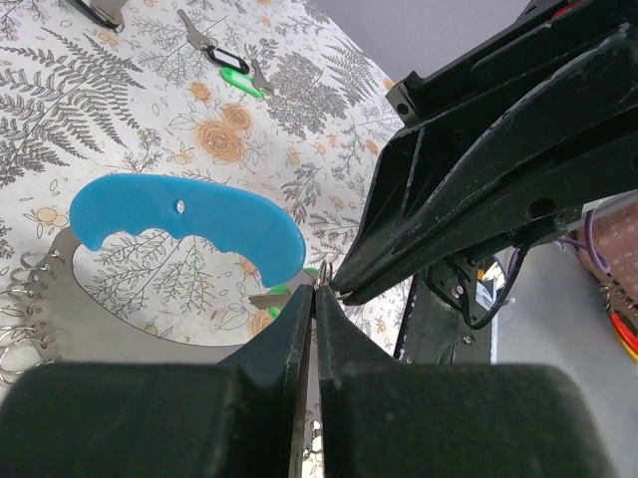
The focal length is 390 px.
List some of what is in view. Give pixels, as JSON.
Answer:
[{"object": "keyring", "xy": [271, 299]}]

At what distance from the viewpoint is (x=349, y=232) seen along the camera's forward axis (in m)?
0.383

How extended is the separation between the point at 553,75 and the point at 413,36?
1.890ft

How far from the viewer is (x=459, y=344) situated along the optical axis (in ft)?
1.301

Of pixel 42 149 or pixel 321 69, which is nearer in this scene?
pixel 42 149

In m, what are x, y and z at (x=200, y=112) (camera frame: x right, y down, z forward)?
(-0.106, -0.117, 0.340)

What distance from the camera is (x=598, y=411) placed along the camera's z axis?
0.504 metres

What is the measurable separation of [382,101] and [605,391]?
52.4 centimetres

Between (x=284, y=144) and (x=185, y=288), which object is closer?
(x=185, y=288)

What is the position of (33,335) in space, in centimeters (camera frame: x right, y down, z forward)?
(-14.9, 4.7, 19.9)

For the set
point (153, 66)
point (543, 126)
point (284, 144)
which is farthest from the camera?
point (284, 144)

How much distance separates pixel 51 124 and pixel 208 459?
299mm

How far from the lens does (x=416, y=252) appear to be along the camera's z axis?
0.144 meters

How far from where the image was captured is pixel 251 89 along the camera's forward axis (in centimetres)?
39.5

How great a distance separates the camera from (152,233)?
26.2cm

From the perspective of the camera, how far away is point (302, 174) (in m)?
0.382

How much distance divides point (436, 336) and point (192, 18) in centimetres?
40.6

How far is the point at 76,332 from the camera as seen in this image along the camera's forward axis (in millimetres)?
210
